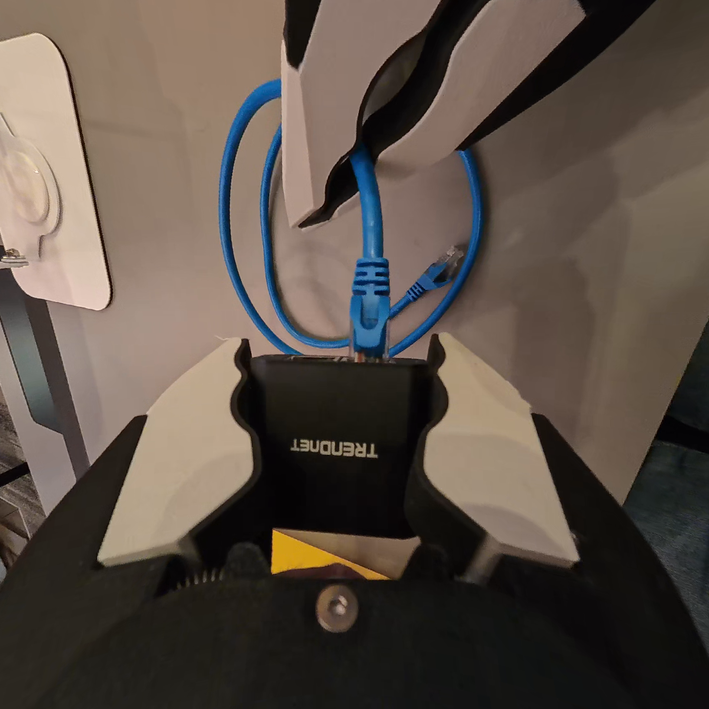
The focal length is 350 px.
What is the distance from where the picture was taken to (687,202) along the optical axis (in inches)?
6.83

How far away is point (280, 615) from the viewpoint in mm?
47

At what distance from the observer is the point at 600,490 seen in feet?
0.23

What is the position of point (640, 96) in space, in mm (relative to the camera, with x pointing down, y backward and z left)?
(-117, -169, -130)

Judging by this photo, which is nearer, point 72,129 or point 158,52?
point 158,52

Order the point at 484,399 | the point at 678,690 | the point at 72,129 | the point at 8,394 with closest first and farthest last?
the point at 678,690 < the point at 484,399 < the point at 72,129 < the point at 8,394

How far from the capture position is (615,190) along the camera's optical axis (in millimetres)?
182

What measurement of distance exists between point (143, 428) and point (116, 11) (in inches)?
13.28

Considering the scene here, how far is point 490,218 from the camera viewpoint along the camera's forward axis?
0.673ft

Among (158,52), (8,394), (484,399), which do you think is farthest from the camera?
(8,394)

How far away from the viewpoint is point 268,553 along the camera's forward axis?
12.6 centimetres

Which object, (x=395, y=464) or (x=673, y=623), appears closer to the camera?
(x=673, y=623)

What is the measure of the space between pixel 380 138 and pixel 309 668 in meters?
0.13

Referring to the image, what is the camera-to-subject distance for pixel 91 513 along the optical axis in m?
0.06

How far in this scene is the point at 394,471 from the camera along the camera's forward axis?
10.0 centimetres

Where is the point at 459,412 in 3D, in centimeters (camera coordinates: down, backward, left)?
(1.5, -8.9, -2.6)

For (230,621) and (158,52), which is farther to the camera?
(158,52)

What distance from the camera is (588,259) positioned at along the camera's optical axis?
0.19 m

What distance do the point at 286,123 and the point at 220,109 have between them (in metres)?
0.19

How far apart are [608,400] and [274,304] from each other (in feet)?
0.75

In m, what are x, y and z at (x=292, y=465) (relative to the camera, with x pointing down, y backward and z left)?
(0.033, -0.102, 0.019)

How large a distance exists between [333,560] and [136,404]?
0.28m

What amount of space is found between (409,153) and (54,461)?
672 mm
